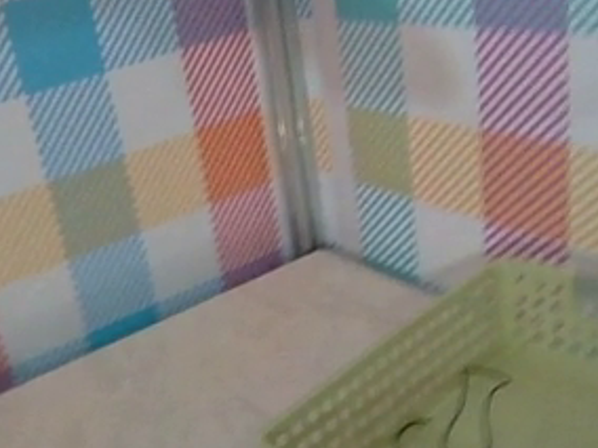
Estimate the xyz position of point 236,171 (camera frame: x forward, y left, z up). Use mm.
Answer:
(926, 71, 59)

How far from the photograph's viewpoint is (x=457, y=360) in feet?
2.185

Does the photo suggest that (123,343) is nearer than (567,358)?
No

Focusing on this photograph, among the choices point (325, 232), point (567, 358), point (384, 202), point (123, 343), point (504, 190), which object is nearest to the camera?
point (567, 358)

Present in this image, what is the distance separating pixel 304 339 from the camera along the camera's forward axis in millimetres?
771

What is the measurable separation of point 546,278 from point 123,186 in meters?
0.416

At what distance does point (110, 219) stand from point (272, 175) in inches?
8.18

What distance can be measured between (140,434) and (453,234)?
1.158 ft

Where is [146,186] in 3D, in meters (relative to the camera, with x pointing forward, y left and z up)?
(0.857, 0.161, 0.040)

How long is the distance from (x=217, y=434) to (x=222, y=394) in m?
0.054

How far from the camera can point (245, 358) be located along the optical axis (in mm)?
751

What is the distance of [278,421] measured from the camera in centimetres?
52.5

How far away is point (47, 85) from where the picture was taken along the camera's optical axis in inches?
29.99

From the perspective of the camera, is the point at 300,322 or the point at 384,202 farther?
the point at 384,202

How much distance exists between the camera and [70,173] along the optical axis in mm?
799

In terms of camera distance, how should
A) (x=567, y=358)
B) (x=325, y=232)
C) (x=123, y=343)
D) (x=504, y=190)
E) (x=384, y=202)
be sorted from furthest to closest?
1. (x=325, y=232)
2. (x=384, y=202)
3. (x=123, y=343)
4. (x=504, y=190)
5. (x=567, y=358)

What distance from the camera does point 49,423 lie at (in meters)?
0.690

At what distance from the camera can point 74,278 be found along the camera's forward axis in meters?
0.829

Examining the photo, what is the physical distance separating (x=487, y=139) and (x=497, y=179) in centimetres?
3.6

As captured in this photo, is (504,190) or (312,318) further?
(312,318)

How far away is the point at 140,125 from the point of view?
0.835m

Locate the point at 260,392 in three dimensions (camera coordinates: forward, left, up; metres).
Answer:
(0.703, 0.034, -0.142)

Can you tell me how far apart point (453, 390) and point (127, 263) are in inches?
14.64
